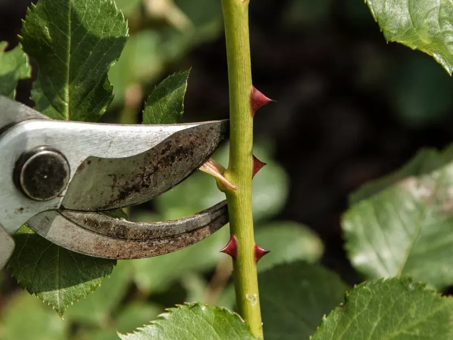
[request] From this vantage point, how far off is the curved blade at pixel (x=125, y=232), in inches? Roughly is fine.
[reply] roughly 11 inches
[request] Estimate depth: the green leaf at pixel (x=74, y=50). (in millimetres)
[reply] roughly 300 millimetres
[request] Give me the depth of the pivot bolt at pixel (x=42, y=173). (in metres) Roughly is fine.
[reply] roughly 0.27 metres
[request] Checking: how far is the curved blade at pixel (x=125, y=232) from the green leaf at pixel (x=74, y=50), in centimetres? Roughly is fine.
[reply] roughly 6 centimetres
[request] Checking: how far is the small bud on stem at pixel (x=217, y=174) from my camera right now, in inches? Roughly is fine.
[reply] roughly 11 inches
